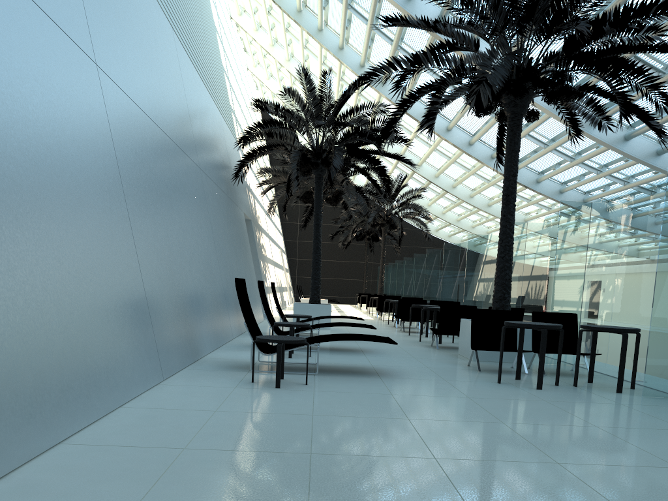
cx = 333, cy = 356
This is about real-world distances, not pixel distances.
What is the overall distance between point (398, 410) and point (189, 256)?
473 cm

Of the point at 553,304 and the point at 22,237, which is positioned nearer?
the point at 22,237

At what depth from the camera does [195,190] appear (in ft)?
32.4

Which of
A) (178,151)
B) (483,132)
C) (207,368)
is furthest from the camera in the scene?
(483,132)

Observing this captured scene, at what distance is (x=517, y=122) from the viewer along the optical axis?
9.44 meters

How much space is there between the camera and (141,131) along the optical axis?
7.03 metres

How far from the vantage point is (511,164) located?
9517mm

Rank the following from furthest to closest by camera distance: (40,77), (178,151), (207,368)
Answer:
(178,151) > (207,368) > (40,77)

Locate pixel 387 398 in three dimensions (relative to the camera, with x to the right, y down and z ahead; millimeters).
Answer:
(537, 430, 5740)

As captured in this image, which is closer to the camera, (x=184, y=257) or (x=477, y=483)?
(x=477, y=483)

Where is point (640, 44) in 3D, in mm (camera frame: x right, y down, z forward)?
(4380, -4456, 8115)

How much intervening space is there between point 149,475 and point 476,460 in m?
2.05

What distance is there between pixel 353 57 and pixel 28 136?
743 inches

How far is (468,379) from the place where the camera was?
7.28m

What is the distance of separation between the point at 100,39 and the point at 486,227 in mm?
29789

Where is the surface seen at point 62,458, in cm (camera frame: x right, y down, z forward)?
(-161, 61, 337)

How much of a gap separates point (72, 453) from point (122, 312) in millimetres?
2049

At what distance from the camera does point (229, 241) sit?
42.6ft

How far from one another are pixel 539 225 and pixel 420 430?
825 centimetres

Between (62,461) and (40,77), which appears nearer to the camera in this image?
(62,461)

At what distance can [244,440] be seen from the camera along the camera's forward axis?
3956mm

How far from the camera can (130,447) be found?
3661mm

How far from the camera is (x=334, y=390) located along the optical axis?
19.9ft
